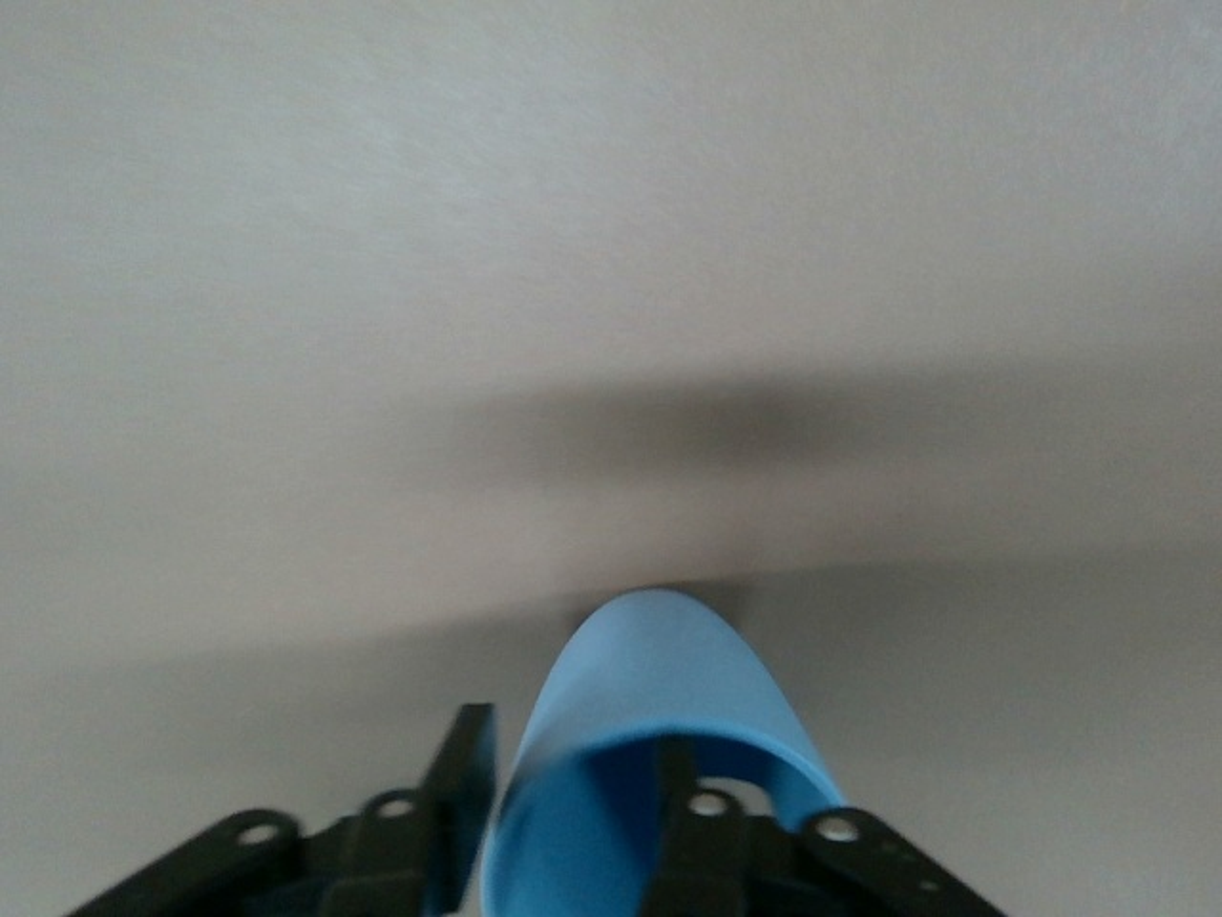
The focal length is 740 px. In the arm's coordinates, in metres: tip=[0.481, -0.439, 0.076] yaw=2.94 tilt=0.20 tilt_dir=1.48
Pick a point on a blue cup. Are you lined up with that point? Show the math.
Blue cup: pixel (659, 669)
Where the gripper would land: (573, 687)
Error right in the picture ≈ 0.021 m
Error up in the picture ≈ 0.012 m
Picture right, in the arm's axes = (cos(yaw), sin(yaw)) = (cos(2.94), sin(2.94)) = (-0.980, 0.200)
Picture up, in the arm's axes = (-sin(yaw), cos(yaw)) = (-0.200, -0.980)
Move = error right × picture right + error up × picture up = 0.021 × (-0.980, 0.200) + 0.012 × (-0.200, -0.980) = (-0.023, -0.008) m
New position = tip + move = (0.481, -0.439) + (-0.023, -0.008) = (0.458, -0.447) m
Distance to move = √((-0.023)² + (-0.008)²) = 0.024 m
Lined up (within 0.02 m)? 0.024 ≥ 0.02, so no
